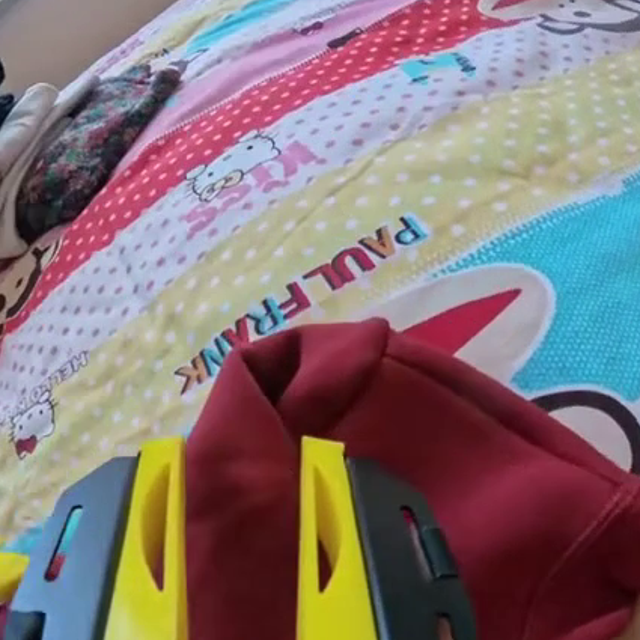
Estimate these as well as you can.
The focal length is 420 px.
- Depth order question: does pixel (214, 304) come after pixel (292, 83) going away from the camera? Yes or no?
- No
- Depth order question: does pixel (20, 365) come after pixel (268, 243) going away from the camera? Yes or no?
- Yes
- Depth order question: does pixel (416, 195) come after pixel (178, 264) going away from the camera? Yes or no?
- No
